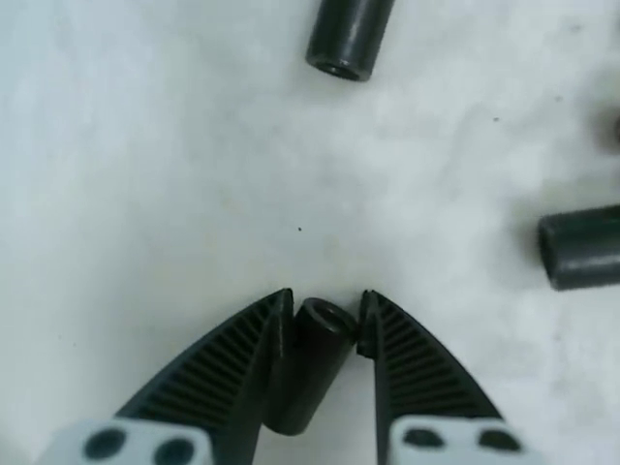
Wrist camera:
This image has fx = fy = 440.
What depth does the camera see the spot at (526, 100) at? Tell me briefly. The depth at the spot at (526, 100) is 126 mm.
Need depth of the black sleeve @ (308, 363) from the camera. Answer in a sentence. Measured from the camera, the black sleeve @ (308, 363) is 130 mm away.
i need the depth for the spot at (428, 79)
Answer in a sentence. Relative to the camera, the spot at (428, 79) sits at a depth of 131 mm.
